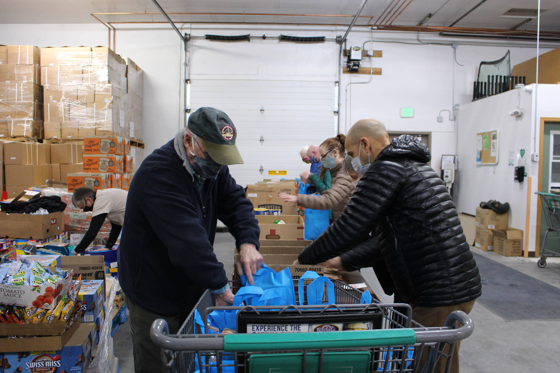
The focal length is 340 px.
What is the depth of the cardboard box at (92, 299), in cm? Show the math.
Edge pixels: (90, 280), (91, 321)
Actual span ~ 21.0 cm
Span in pixels = sqrt((91 - 90)**2 + (321 - 280)**2) = 41 px
Distance from the camera = focal length * actual span / span in pixels = 340 * 21.0 / 41 = 174.1 cm
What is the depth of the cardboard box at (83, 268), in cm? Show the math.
Edge pixels: (60, 267), (104, 267)
Actual span ~ 25.4 cm
Span in pixels = 104 - 60 = 44 px
Distance from the camera = focal length * actual span / span in pixels = 340 * 25.4 / 44 = 196.3 cm
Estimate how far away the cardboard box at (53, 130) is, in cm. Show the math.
Edge pixels: (52, 121), (52, 138)
Actual span ~ 28.5 cm
Span in pixels = 138 - 121 = 17 px
Distance from the camera = focal length * actual span / span in pixels = 340 * 28.5 / 17 = 570.0 cm
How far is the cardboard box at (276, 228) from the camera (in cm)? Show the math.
Edge pixels: (258, 224), (304, 225)
Actual span ~ 36.2 cm
Span in pixels = sqrt((304 - 258)**2 + (225 - 224)**2) = 46 px
Distance from the camera = focal length * actual span / span in pixels = 340 * 36.2 / 46 = 267.6 cm
